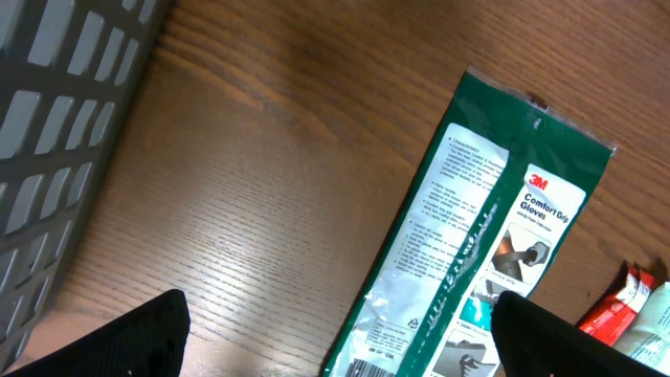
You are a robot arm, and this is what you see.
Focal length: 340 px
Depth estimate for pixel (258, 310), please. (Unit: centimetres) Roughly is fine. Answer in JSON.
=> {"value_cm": 26}
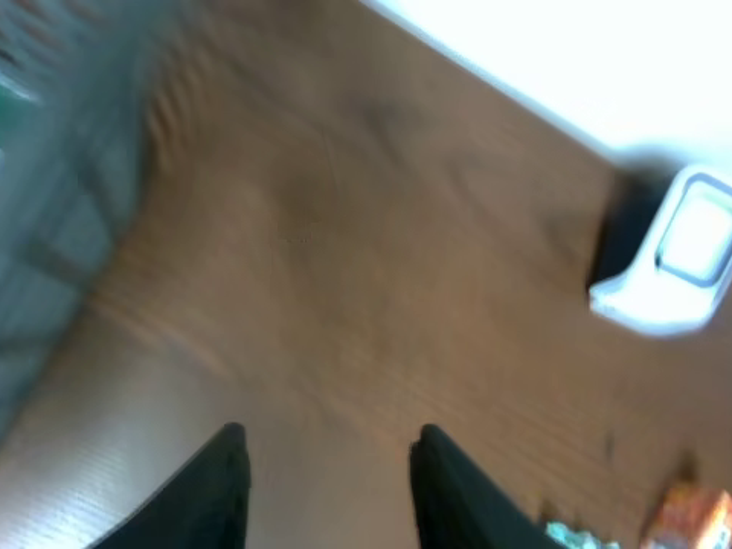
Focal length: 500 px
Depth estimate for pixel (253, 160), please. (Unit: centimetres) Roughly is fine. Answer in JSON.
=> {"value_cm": 40}
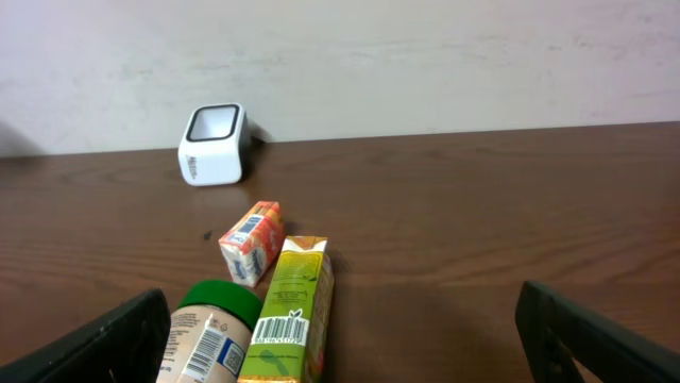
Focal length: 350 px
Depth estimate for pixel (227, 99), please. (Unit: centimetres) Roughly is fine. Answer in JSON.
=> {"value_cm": 60}
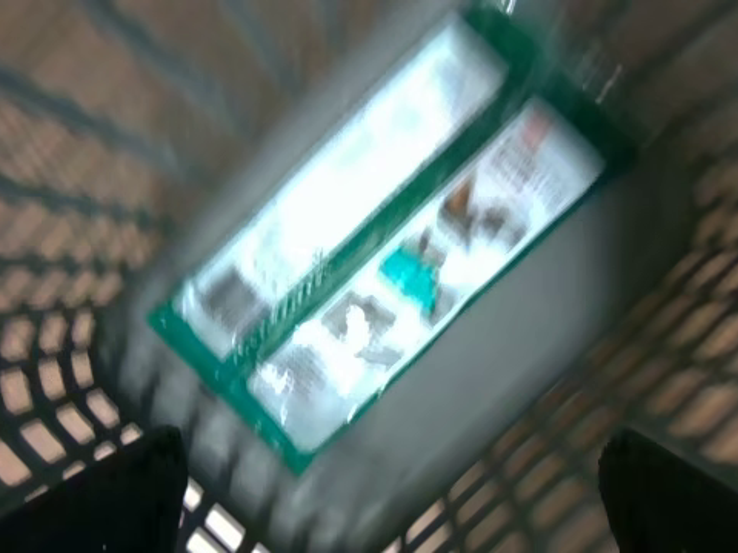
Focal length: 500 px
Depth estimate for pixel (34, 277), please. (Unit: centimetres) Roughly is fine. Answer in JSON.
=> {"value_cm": 23}
